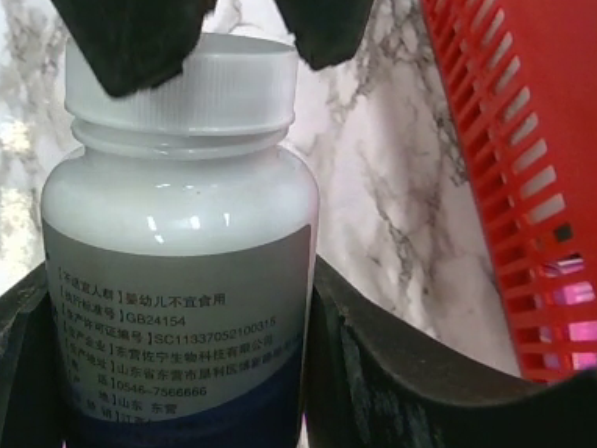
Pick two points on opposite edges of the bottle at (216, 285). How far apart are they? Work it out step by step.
True size: about 4.6 cm
Edge pixels: (50, 295), (311, 280)
Size in the image = sqrt((311 - 50)^2 + (295 - 280)^2) = 261 px
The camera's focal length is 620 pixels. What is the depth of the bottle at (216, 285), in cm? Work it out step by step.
Distance from the camera = focal length * true size / size in the image = 620 * 4.6 / 261 = 10.9 cm
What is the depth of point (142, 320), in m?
0.095
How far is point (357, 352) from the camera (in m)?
0.087
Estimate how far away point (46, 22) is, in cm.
44.1
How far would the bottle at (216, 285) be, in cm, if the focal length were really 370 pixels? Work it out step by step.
Distance from the camera = focal length * true size / size in the image = 370 * 4.6 / 261 = 6.5 cm
